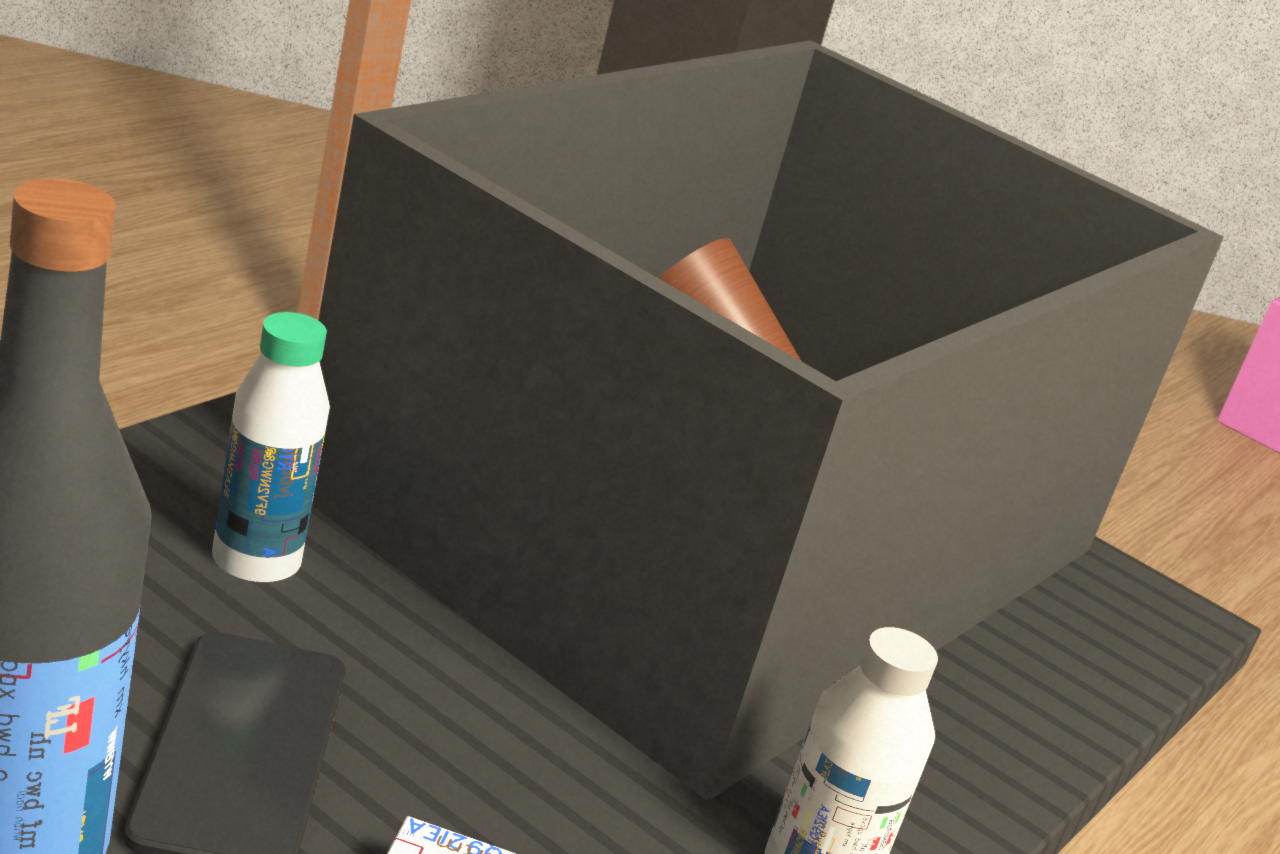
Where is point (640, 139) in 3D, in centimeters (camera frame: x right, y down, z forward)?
(0.0, -16.8, 108.3)

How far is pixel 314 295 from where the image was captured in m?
2.602

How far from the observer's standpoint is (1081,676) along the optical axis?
1034 millimetres

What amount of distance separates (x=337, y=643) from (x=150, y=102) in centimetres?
261.8

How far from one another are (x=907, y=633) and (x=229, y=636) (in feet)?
1.046

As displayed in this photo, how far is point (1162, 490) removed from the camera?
2946mm

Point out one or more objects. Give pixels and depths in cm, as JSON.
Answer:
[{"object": "bottle", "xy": [273, 453], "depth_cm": 89.1}]

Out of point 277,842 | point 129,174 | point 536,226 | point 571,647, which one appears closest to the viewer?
point 277,842

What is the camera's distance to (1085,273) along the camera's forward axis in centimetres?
110.4

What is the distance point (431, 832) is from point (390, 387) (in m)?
0.256

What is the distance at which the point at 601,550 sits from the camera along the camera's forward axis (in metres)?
0.869

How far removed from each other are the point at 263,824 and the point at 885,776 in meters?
0.262

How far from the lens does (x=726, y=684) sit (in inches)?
33.06

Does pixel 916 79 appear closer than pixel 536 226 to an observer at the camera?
No

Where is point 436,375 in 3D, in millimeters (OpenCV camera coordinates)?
(-100, -25, 911)

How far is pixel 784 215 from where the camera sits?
4.040 ft

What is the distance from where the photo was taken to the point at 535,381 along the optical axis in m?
0.869

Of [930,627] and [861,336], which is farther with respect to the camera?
[861,336]
